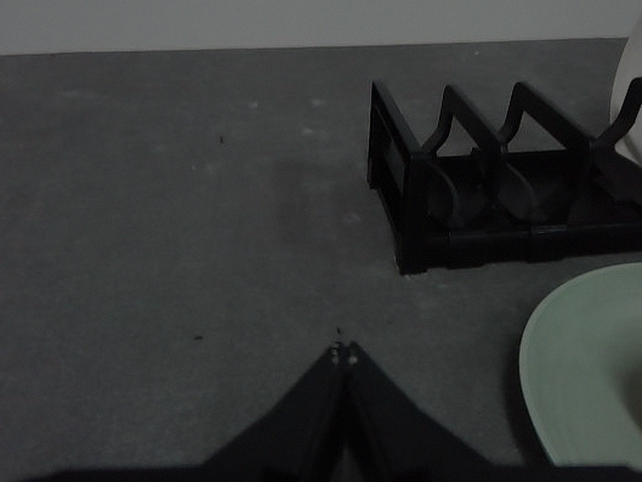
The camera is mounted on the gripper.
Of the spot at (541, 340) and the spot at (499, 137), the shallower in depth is the spot at (541, 340).
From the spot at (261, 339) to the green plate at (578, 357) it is 15.9 centimeters.
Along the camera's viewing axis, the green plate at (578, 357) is 26.5 centimeters out.
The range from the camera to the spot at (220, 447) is 23.6 centimeters.
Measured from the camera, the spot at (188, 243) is 35.9 centimeters away.
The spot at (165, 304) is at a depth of 31.1 centimeters.
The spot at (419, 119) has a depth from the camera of 52.8 centimeters.
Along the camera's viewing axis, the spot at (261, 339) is 28.8 centimeters out.
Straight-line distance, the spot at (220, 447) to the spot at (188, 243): 15.6 centimeters.
